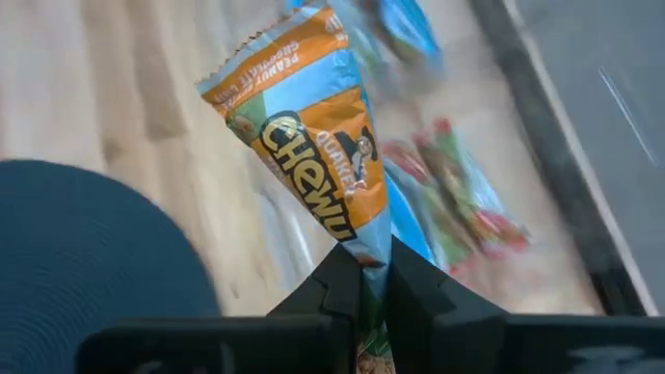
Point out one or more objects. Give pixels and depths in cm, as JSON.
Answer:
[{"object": "orange-and-blue granola bar", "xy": [316, 135], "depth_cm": 7.5}]

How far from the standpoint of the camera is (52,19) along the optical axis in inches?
13.96

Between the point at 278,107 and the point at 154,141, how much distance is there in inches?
11.84

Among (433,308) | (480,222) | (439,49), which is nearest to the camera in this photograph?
(433,308)

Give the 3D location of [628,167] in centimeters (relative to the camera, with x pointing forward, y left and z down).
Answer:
(32.1, -28.4, -2.1)

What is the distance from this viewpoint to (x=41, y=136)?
327mm

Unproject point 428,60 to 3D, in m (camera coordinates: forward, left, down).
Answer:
(0.339, -0.097, -0.130)

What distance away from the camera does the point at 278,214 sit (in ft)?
1.027

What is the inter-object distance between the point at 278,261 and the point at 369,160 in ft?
0.795

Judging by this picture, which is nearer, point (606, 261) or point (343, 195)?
point (343, 195)

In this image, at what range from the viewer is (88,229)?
30.7cm

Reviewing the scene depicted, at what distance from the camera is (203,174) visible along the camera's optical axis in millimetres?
320

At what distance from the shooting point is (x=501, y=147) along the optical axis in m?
0.327

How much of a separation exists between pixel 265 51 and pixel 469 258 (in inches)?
10.88

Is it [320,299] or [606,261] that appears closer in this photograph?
[320,299]

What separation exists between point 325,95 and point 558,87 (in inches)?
14.05

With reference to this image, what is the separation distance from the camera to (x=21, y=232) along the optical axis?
1.005 ft

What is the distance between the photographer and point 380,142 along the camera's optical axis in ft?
1.046
